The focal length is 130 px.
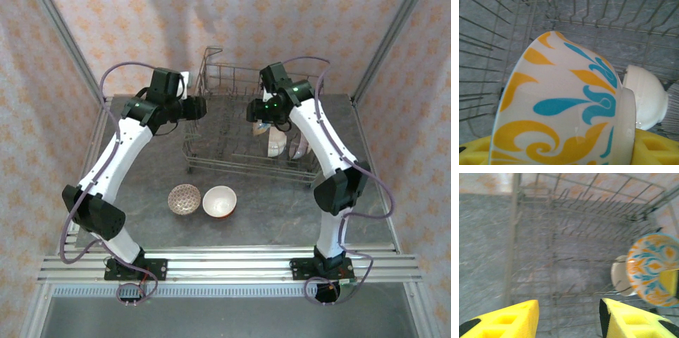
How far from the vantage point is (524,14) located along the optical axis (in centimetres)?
38.0

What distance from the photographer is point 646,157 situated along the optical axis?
0.056 meters

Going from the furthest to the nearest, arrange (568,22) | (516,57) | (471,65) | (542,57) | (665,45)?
(471,65) > (516,57) > (568,22) > (665,45) > (542,57)

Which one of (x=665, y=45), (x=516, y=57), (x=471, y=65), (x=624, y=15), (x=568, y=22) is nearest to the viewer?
(x=665, y=45)

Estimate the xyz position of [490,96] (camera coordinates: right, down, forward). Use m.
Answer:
(-0.237, 0.045, 0.396)

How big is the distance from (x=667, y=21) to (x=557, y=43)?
1.118 ft

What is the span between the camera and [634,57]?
0.311 metres

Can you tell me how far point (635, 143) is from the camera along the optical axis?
6.6cm

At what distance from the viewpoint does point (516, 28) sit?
1.264 ft

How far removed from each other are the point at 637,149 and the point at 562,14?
0.364m

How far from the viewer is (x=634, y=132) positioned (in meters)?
0.064

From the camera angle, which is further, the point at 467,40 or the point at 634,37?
the point at 467,40

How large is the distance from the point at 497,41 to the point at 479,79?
0.128m

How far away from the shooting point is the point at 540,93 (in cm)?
5.4

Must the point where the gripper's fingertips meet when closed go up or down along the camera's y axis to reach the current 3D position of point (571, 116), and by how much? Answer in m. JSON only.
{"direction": "up", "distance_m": 0.021}

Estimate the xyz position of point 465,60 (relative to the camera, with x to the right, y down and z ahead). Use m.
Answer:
(-0.332, -0.067, 0.422)

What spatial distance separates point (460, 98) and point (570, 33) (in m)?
0.396

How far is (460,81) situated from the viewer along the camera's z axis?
385 mm

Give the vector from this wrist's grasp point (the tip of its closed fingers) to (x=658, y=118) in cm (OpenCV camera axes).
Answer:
(12.3, 1.7, 9.3)

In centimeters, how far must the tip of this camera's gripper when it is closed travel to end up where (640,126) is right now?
13.4

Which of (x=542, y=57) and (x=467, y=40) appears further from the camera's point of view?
(x=467, y=40)

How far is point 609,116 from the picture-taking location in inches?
2.37

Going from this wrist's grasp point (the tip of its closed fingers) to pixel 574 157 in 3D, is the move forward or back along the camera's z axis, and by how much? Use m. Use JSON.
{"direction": "back", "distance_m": 0.040}

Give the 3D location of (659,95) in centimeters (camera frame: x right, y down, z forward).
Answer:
(12.2, 1.9, 18.3)

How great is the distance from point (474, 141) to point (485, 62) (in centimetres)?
40.6

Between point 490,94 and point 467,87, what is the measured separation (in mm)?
90

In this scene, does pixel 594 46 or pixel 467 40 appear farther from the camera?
pixel 467 40
